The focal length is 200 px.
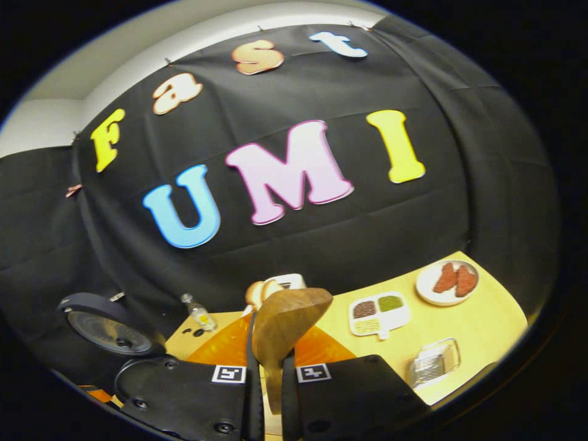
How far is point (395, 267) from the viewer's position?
0.696 meters

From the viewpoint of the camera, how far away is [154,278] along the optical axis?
2.182 feet

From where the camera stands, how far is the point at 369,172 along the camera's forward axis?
63.1cm

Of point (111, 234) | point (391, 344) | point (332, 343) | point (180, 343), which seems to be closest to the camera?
point (332, 343)

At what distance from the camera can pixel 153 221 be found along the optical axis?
0.626m

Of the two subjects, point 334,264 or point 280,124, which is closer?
point 280,124

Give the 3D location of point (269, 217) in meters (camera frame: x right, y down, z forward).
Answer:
(-0.080, -0.011, 0.654)

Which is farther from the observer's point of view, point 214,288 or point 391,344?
point 214,288

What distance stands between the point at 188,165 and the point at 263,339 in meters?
0.705

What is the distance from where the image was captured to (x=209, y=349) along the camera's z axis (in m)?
0.073

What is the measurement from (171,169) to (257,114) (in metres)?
0.386

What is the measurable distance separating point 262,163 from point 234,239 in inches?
12.33

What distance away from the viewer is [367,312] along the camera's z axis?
1.539ft

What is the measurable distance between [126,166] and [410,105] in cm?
122.1

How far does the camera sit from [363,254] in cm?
68.3

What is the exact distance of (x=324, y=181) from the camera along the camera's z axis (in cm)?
63.5

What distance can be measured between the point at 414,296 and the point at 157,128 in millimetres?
1106

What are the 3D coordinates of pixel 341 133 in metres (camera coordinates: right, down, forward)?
(0.173, -0.337, 0.607)

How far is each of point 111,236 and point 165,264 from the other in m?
0.311

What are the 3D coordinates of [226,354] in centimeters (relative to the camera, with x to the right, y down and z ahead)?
(-3.1, 7.5, 7.1)

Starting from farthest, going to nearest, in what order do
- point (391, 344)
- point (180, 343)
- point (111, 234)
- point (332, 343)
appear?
point (111, 234) → point (180, 343) → point (391, 344) → point (332, 343)

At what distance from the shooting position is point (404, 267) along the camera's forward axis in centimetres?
69.7

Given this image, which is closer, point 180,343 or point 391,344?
point 391,344
